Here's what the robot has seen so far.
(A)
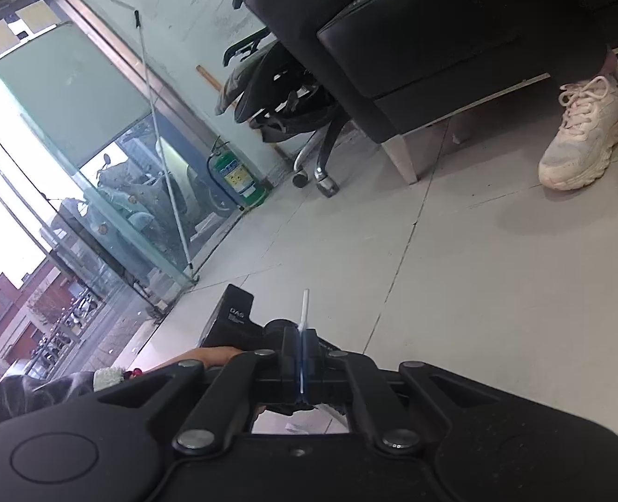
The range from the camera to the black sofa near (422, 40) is 46.7 cm.
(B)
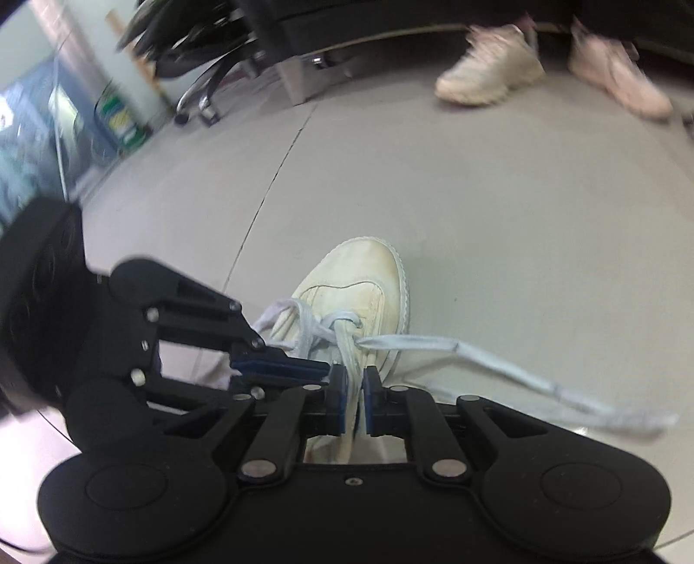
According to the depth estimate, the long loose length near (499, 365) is 20.1 cm from the camera.
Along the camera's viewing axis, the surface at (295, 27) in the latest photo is 45.6 cm out.
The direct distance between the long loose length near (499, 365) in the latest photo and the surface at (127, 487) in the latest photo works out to 21.3 cm.
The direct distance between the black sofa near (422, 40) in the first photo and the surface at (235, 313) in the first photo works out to 50.1 cm.
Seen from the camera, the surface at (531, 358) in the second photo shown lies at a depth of 19.9 cm.
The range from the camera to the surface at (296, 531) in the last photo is 4.1 cm.
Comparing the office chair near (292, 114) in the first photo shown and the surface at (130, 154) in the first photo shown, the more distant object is the surface at (130, 154) in the first photo shown.
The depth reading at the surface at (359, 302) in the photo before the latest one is 54.1 cm.
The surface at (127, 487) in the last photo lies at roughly 4.2 cm from the camera.
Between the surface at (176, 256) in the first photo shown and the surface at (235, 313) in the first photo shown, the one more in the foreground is the surface at (235, 313) in the first photo shown.
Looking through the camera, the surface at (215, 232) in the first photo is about 193.0 cm away.
